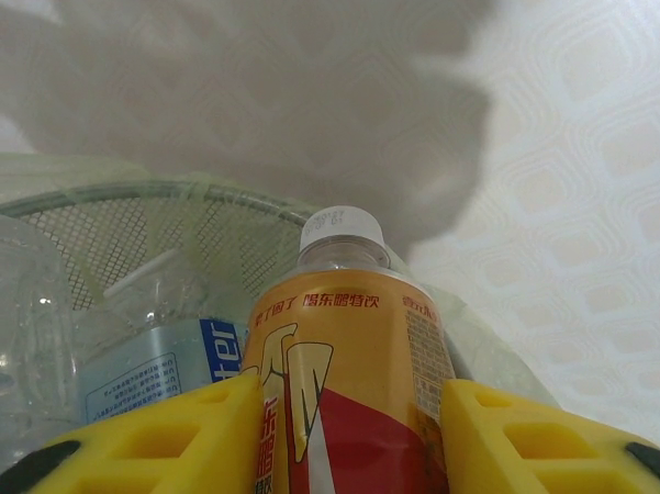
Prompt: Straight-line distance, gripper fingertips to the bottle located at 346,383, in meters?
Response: 0.004 meters

